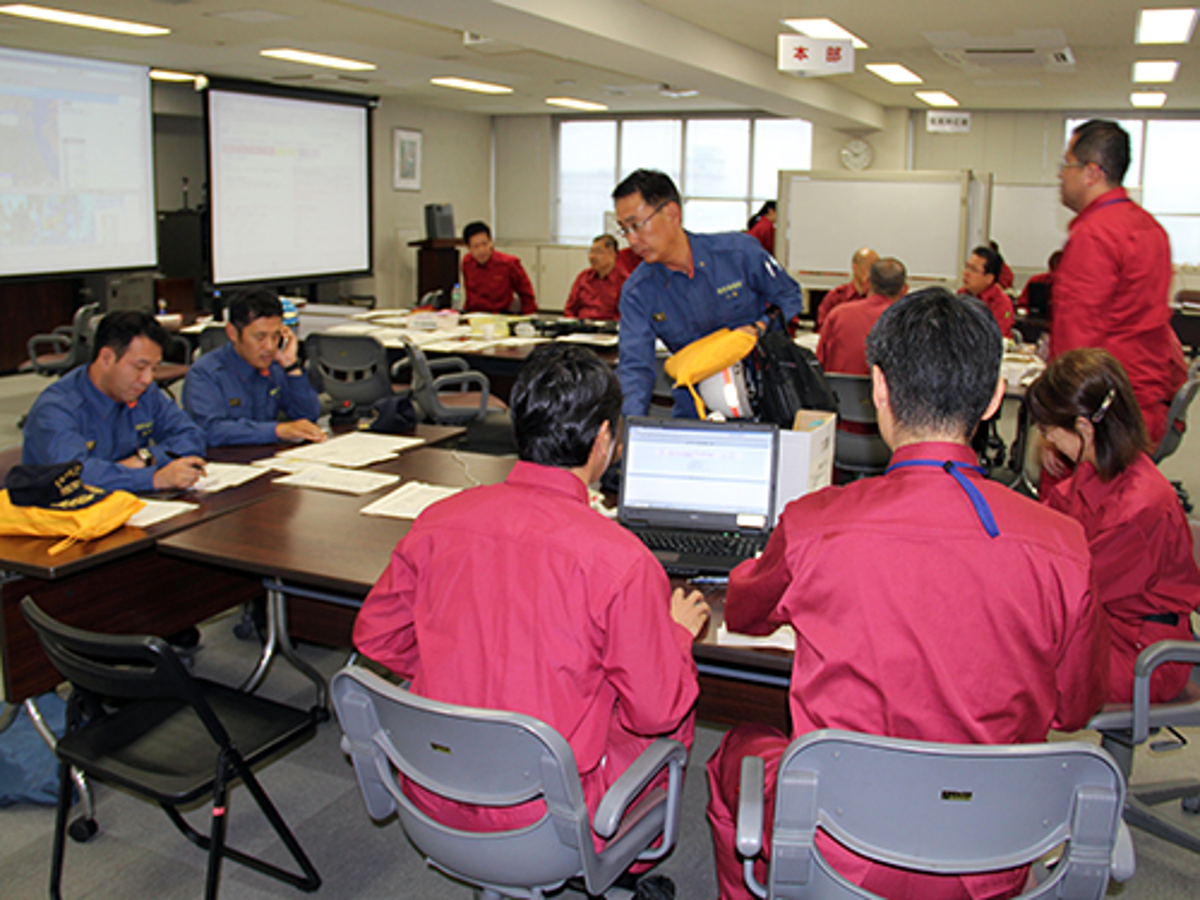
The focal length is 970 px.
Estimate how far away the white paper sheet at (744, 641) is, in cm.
186.2
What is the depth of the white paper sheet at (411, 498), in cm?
268.2
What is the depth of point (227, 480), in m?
2.916
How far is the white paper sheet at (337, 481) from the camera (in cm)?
287.9
